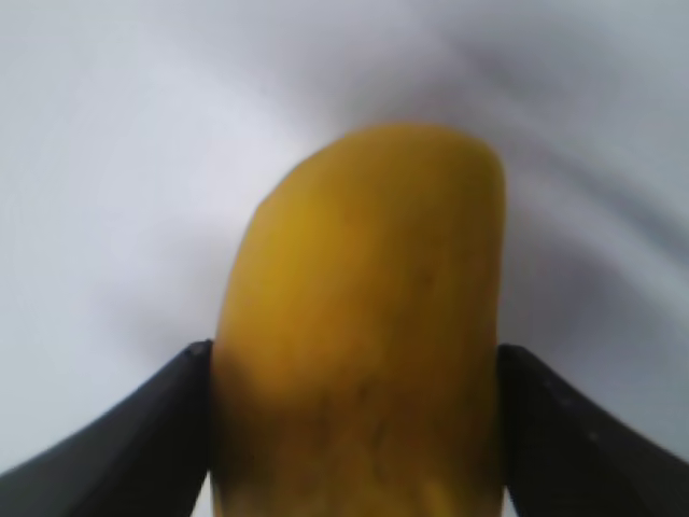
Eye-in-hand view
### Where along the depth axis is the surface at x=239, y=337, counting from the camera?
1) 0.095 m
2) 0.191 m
1)

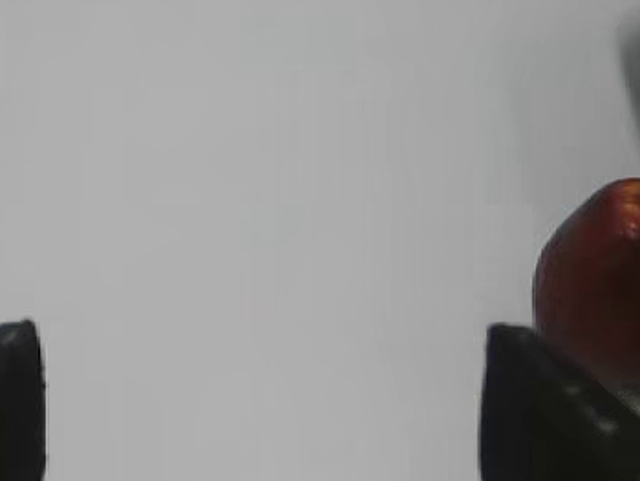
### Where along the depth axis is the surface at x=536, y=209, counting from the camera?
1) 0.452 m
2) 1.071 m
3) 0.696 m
1)

